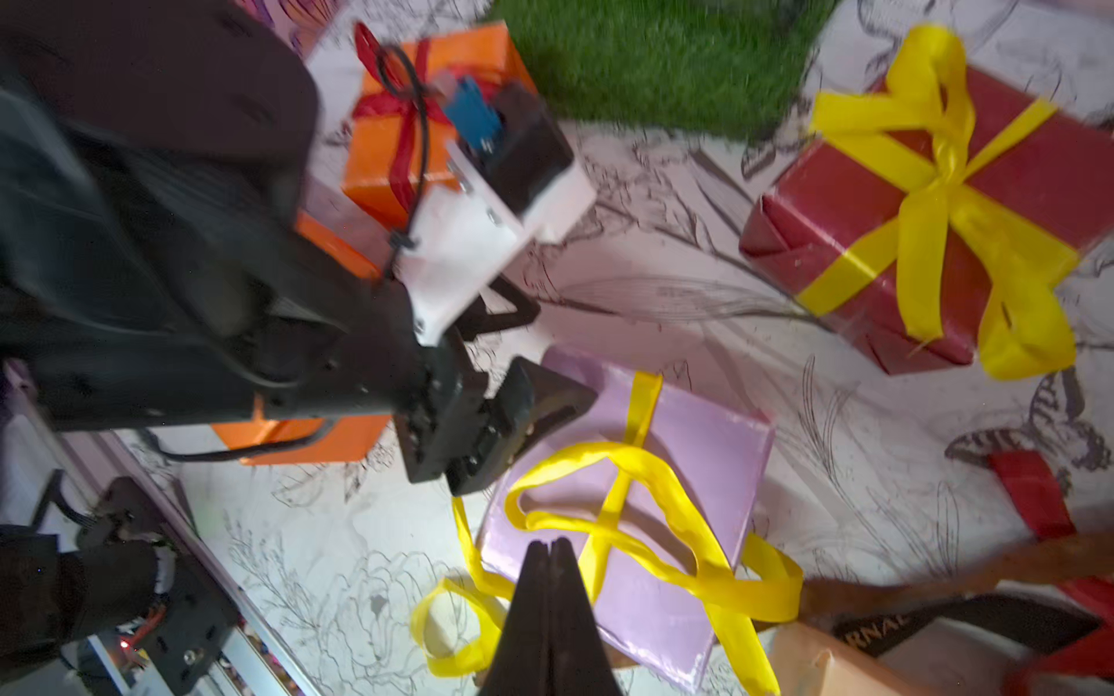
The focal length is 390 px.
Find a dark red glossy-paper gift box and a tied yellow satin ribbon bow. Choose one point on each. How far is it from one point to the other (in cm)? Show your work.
Dark red glossy-paper gift box: at (829, 206), depth ≈ 22.7 cm
Tied yellow satin ribbon bow: at (980, 218), depth ≈ 19.8 cm
Offset across the image ≈ 5.8 cm
Depth offset = 22.7 − 19.8 = 2.9 cm
Distance = √(offset across the image² + depth offset²) = √(5.8² + 2.9²) = 6.5 cm
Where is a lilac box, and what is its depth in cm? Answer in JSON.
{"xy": [713, 443], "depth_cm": 21.1}
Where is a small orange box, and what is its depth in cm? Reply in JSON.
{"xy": [481, 49], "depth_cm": 31.0}
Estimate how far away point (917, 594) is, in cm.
23.5
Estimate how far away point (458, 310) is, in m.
0.169
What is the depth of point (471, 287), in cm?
16.6
